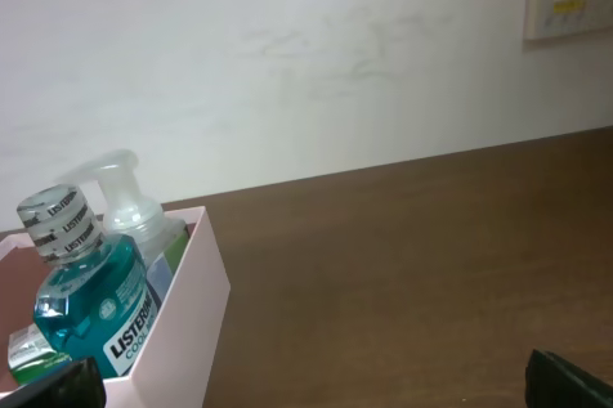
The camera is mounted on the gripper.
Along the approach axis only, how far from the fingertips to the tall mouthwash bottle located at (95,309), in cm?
Estimated 11.0 centimetres.

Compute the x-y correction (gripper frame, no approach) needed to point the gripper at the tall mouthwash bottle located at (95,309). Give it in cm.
Move the gripper 11.1 centimetres left and 6.2 centimetres down.

